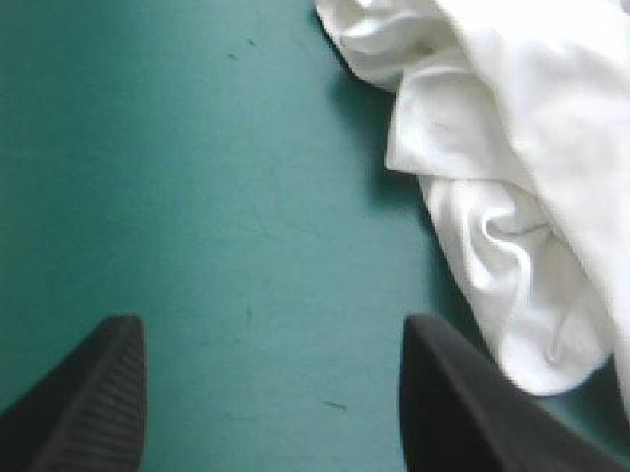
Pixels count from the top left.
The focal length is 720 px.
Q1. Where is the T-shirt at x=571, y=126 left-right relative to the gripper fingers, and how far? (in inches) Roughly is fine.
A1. right by 5 in

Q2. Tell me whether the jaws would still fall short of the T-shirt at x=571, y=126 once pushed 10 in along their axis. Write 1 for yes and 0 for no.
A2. 0

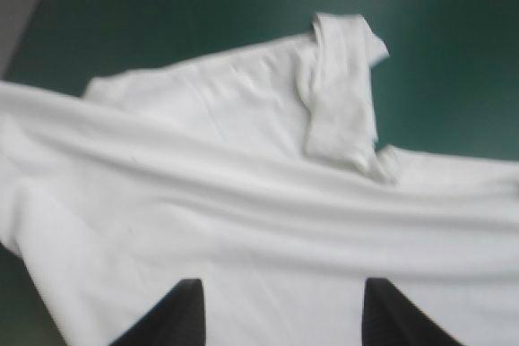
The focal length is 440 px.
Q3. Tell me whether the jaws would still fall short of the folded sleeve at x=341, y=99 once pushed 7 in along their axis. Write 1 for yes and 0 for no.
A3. 1

